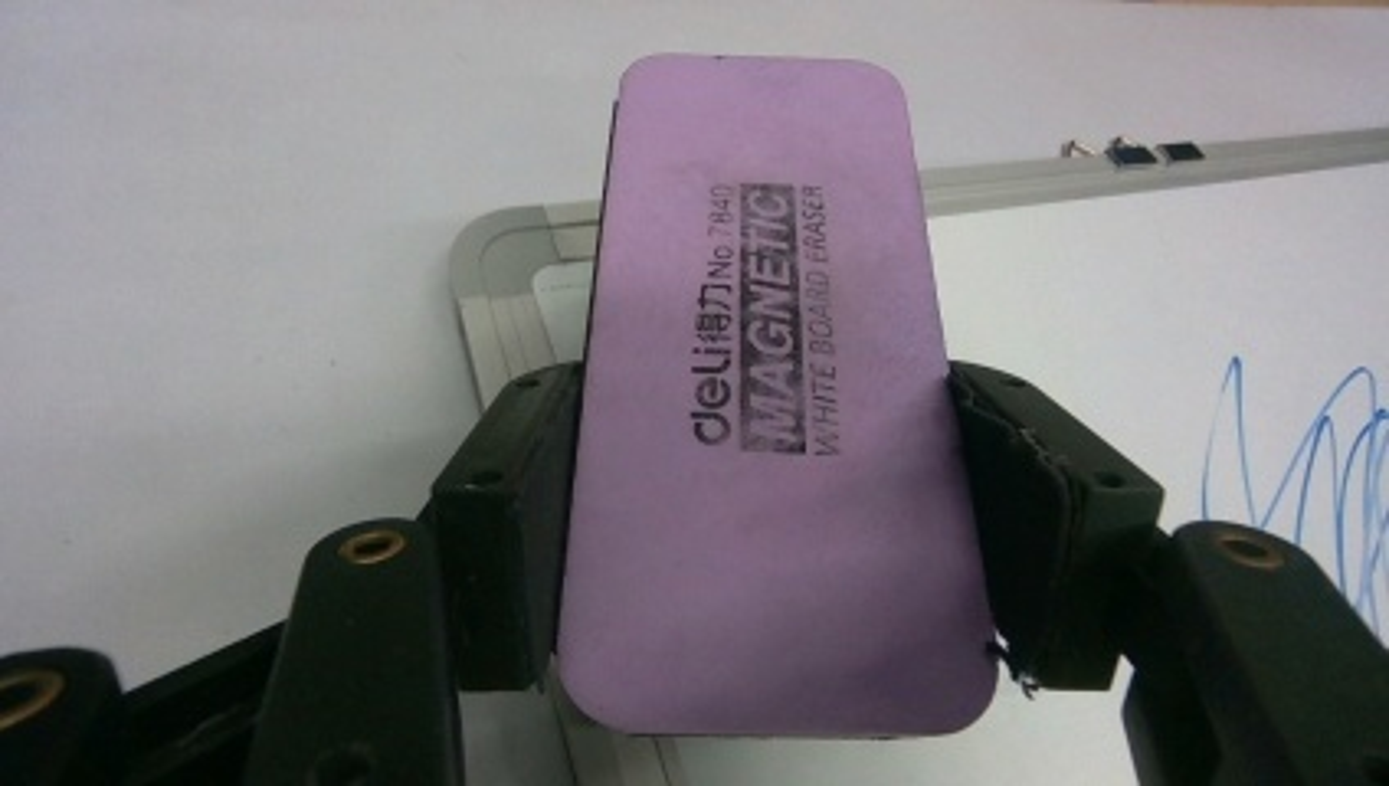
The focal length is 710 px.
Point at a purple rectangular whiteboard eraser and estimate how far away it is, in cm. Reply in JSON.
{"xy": [774, 614], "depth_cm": 8.0}
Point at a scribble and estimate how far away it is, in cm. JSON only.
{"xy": [1325, 499], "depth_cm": 18.6}
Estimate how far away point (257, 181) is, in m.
0.173
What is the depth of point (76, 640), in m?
0.118
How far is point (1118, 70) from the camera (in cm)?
29.7
